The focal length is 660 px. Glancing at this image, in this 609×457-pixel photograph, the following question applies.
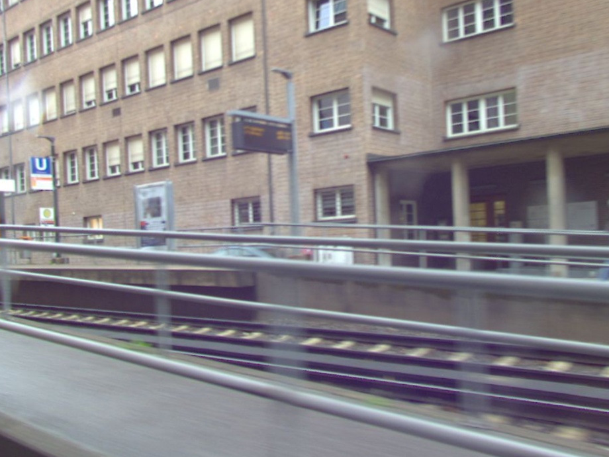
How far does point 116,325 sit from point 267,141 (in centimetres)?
503

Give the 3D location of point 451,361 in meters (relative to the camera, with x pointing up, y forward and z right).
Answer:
(-1.77, 9.07, 2.00)

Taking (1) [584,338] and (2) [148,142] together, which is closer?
(1) [584,338]

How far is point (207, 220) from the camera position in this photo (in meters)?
26.1

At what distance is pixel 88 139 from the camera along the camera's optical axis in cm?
3123

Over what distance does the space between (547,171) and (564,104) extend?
214cm

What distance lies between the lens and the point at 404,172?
23319mm

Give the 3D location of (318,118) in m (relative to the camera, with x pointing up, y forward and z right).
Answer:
(3.74, 23.22, 0.45)

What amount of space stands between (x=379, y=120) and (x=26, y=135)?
2090 cm

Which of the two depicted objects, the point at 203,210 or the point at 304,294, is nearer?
the point at 304,294

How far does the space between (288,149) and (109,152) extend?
18.5 meters

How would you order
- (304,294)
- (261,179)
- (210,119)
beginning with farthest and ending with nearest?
(210,119)
(261,179)
(304,294)

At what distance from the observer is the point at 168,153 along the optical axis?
27558mm

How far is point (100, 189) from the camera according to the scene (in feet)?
101

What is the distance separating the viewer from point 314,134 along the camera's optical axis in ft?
75.7

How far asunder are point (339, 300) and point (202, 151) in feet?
51.5

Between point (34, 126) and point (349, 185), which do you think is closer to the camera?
point (349, 185)

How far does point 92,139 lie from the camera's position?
31.0m

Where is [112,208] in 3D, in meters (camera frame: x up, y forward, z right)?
(0.89, 30.07, -8.84)

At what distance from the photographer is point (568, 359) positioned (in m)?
8.47

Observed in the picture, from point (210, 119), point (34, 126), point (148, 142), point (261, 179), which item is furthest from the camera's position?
point (34, 126)

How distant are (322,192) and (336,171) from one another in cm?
104

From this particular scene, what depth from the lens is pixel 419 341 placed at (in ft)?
32.3
